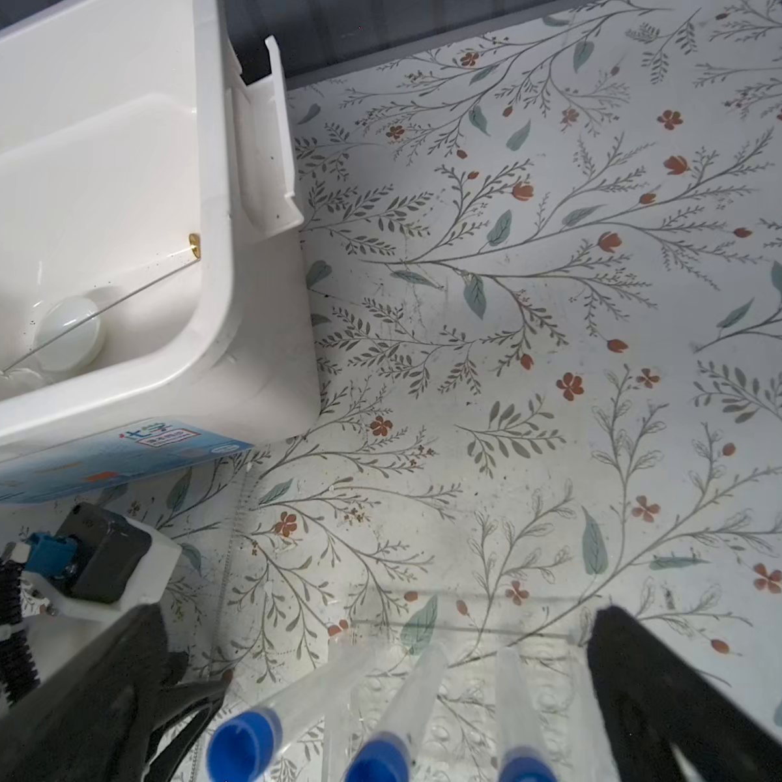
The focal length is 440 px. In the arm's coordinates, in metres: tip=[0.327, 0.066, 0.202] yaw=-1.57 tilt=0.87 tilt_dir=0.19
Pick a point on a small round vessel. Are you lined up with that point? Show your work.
Small round vessel: pixel (78, 347)
Going straight down, the gripper lands at: (443, 591)
Gap right in the image ≈ -0.284 m
Gap up in the image ≈ 0.171 m
Image right, in the arm's axes = (cos(yaw), sin(yaw)) = (cos(-1.57), sin(-1.57)) = (0.001, -1.000)
Image up, in the arm's axes = (-sin(yaw), cos(yaw)) = (1.000, 0.001)
Move = gap right × image right + gap up × image up = -0.284 × (0.001, -1.000) + 0.171 × (1.000, 0.001) = (0.171, 0.284) m
Target = tip + move = (0.327, 0.066) + (0.171, 0.284) = (0.498, 0.350) m
Distance to move = √(0.171² + 0.284²) = 0.332 m
Lined up (within 0.02 m)? 0.332 ≥ 0.02, so no
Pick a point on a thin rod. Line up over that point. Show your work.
Thin rod: pixel (141, 289)
Going straight down, the gripper lands at: (443, 591)
Gap right in the image ≈ -0.252 m
Gap up in the image ≈ 0.230 m
Image right, in the arm's axes = (cos(yaw), sin(yaw)) = (cos(-1.57), sin(-1.57)) = (0.001, -1.000)
Image up, in the arm's axes = (-sin(yaw), cos(yaw)) = (1.000, 0.001)
Move = gap right × image right + gap up × image up = -0.252 × (0.001, -1.000) + 0.230 × (1.000, 0.001) = (0.230, 0.252) m
Target = tip + move = (0.327, 0.066) + (0.230, 0.252) = (0.557, 0.318) m
Distance to move = √(0.230² + 0.252²) = 0.341 m
Already lined up (within 0.02 m)? 0.341 ≥ 0.02, so no
